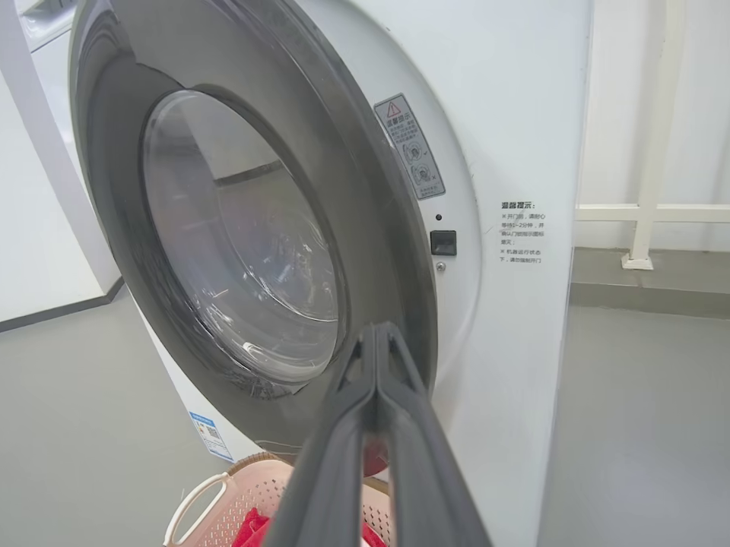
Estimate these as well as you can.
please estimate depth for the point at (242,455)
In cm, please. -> 65.7 centimeters
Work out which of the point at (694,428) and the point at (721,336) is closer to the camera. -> The point at (694,428)
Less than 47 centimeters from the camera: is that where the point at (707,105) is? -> No
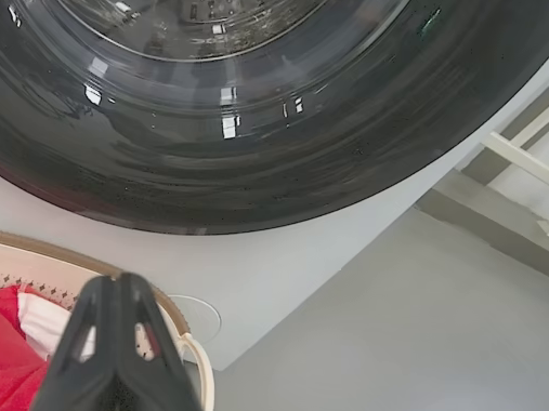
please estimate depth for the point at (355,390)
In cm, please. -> 93.9 centimeters
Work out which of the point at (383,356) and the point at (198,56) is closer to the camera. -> The point at (198,56)
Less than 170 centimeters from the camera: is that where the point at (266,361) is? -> Yes
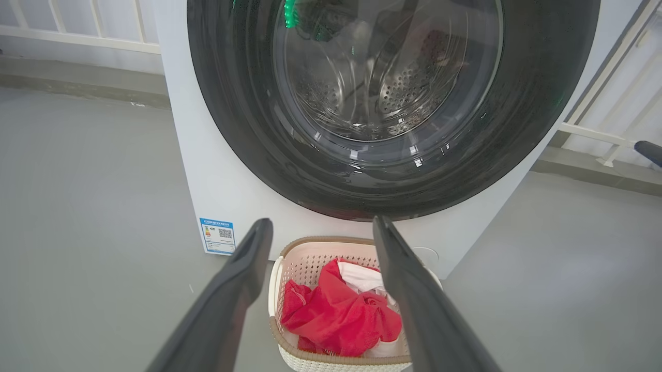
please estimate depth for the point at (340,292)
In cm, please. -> 45.1 centimeters
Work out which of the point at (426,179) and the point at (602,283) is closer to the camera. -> The point at (426,179)
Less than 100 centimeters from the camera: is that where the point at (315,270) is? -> Yes
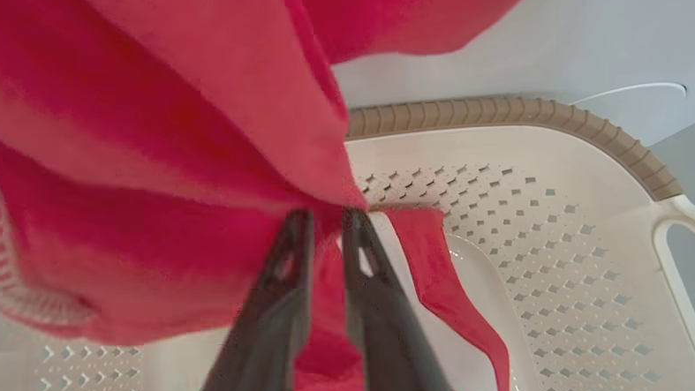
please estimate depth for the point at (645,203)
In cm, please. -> 20.5 centimeters
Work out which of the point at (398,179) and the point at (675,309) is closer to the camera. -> The point at (675,309)
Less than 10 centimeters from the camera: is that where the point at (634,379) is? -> No
